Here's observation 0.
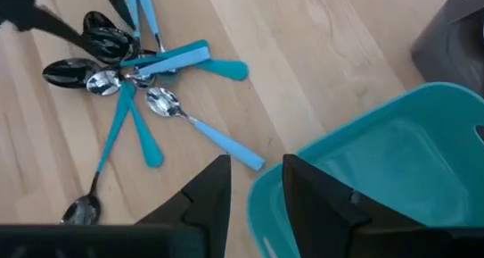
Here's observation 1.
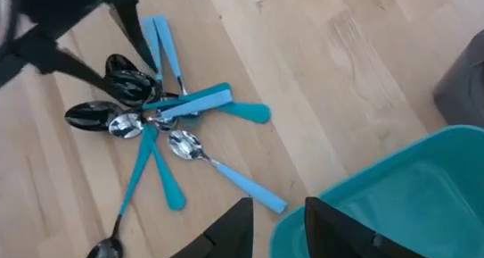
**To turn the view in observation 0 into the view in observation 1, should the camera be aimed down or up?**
up

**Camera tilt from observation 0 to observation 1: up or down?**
up

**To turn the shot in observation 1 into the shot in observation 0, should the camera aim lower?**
yes

